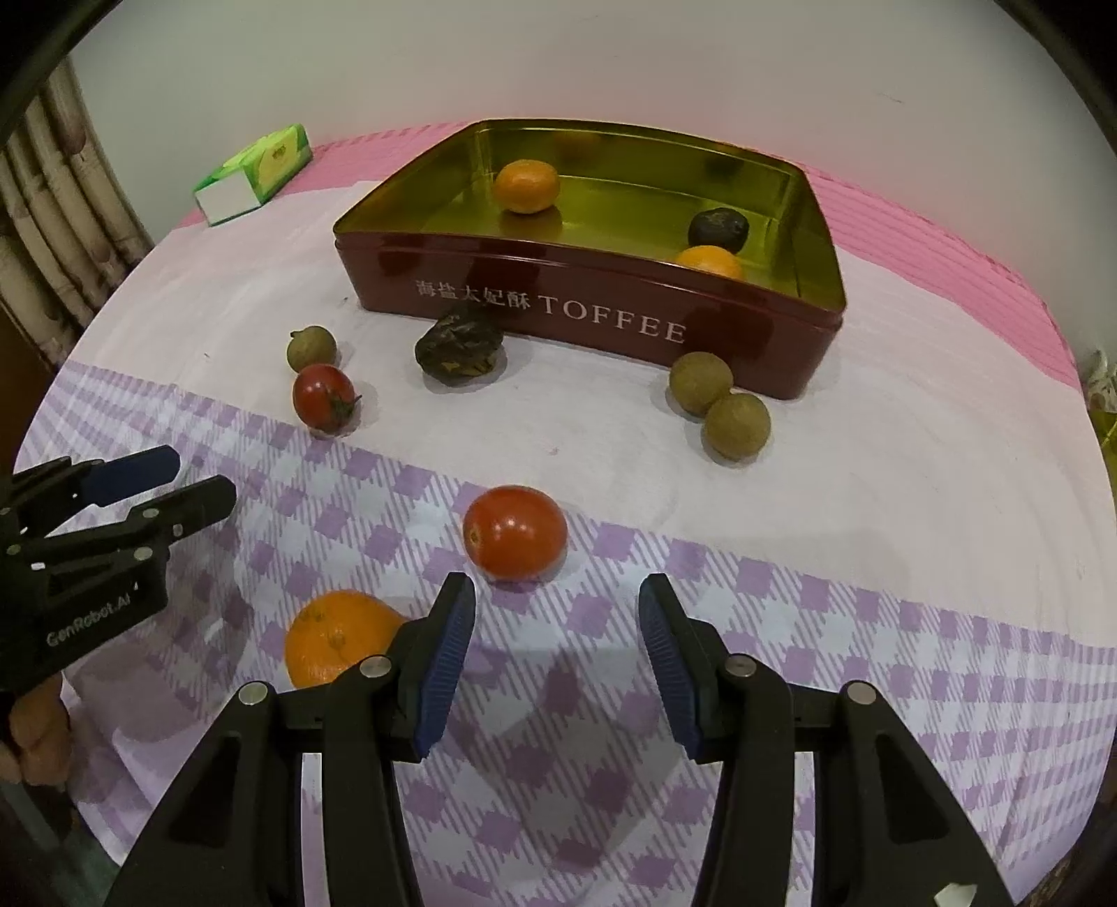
### Measured from the camera's view, what's the offset of the wrinkled dark fruit seen at (463,341) from the red tomato seen at (514,530) in left/right, up/down and forward/back? In mm, please. Count right and up and forward as positive. Answer in JSON.
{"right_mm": -24, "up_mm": 66, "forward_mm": 37}

### The red tomato seen at (514,530) narrower than 19 millimetres? Answer in JSON.
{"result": false}

